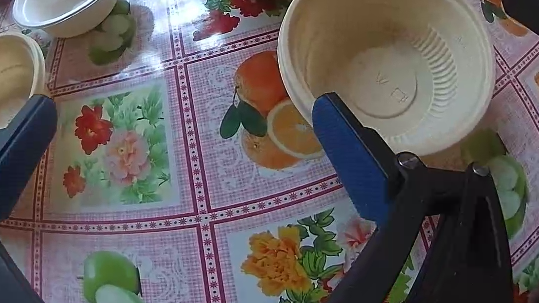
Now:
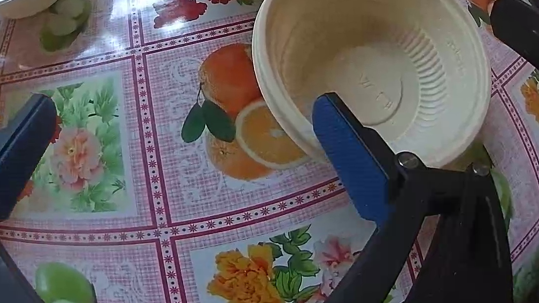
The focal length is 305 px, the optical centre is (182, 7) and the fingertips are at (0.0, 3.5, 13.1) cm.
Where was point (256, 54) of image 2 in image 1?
[281, 59]
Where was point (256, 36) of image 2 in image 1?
[281, 44]
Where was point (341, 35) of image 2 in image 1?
[358, 39]
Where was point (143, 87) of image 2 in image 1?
[185, 93]
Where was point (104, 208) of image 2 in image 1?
[151, 198]
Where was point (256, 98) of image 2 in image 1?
[284, 97]
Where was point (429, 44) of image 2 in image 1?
[441, 41]
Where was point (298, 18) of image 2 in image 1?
[318, 25]
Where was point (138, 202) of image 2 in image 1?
[181, 192]
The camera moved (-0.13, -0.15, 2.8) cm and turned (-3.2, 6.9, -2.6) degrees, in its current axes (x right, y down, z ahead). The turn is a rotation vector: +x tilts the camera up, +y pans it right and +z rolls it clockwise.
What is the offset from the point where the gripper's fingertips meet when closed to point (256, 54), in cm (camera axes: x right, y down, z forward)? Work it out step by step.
In image 1: (281, 59)
Lens distortion: too large to triangulate
Estimated depth ≈ 14.0 cm
Right of the camera = (x - centre x) × depth / focal length = (256 - 182) × 14.0 / 305 = 3.4 cm
Down from the camera = (y - centre y) × depth / focal length = (54 - 7) × 14.0 / 305 = 2.2 cm
Offset = (right, down, depth) - fingertips = (3.4, 2.2, 14.0) - (0.0, 3.5, 13.1) = (3.4, -1.3, 0.9) cm
Between the fingers? maybe
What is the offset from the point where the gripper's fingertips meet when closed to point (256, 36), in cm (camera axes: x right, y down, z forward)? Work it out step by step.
In image 1: (281, 44)
Lens distortion: too large to triangulate
Estimated depth ≈ 14.6 cm
Right of the camera = (x - centre x) × depth / focal length = (256 - 182) × 14.6 / 305 = 3.5 cm
Down from the camera = (y - centre y) × depth / focal length = (36 - 7) × 14.6 / 305 = 1.4 cm
Offset = (right, down, depth) - fingertips = (3.5, 1.4, 14.6) - (0.0, 3.5, 13.1) = (3.5, -2.1, 1.5) cm
Between the fingers? no
